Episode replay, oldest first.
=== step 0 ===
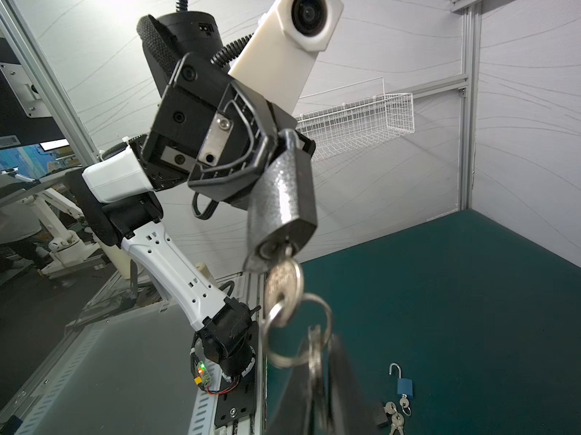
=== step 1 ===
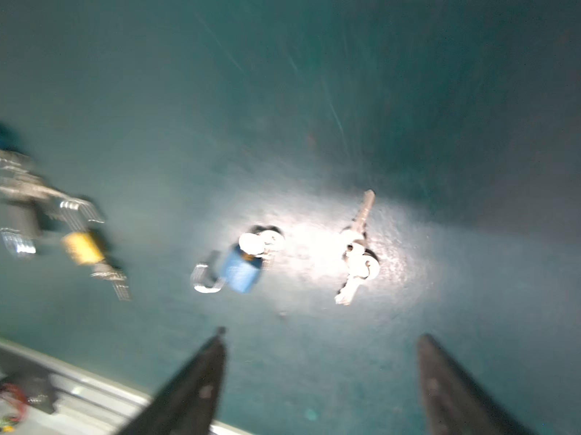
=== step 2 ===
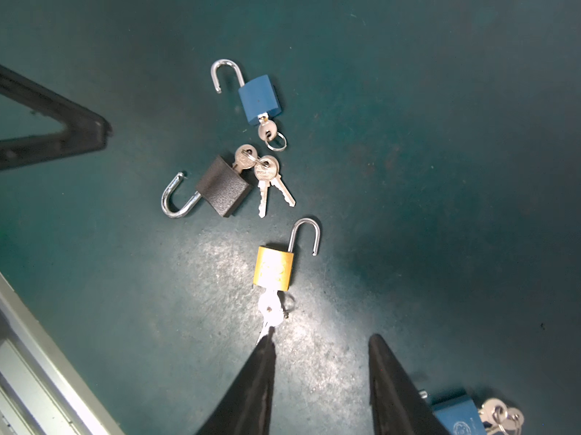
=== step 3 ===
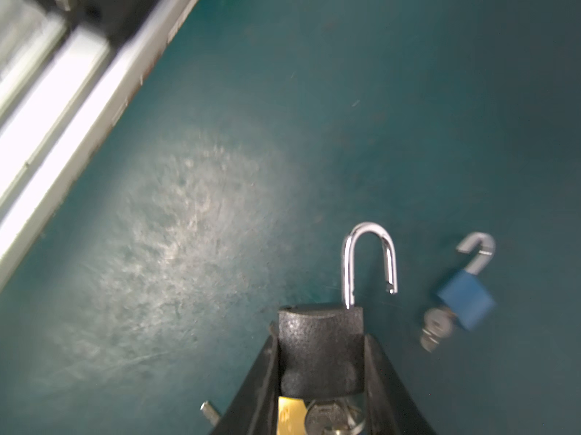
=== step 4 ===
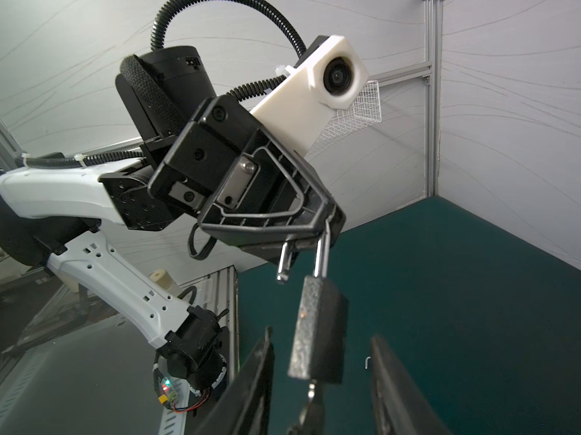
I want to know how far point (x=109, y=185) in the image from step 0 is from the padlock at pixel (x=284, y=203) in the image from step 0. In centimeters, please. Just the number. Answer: 41.2
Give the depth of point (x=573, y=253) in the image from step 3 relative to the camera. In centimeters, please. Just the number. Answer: 15.0
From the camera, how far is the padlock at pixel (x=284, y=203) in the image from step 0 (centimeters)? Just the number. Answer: 7.1
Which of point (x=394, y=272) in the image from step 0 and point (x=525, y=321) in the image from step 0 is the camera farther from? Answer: point (x=394, y=272) in the image from step 0
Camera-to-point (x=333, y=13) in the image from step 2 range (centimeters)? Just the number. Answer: 17.1
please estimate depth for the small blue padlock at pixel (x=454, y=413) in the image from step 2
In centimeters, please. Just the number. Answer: 13.9
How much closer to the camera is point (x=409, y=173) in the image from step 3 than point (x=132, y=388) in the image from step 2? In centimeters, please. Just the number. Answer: 4.4
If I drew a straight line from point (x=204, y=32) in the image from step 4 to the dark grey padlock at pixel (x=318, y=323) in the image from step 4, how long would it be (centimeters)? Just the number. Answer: 66.1
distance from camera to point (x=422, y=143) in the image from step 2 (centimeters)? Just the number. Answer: 15.4
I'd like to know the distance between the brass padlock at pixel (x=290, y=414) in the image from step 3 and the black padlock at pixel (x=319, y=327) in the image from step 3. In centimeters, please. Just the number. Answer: 7.3
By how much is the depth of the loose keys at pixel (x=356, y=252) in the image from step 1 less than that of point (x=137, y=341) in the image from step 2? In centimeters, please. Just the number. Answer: 5.6
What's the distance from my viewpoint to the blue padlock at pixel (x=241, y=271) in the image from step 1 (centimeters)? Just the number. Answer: 17.3
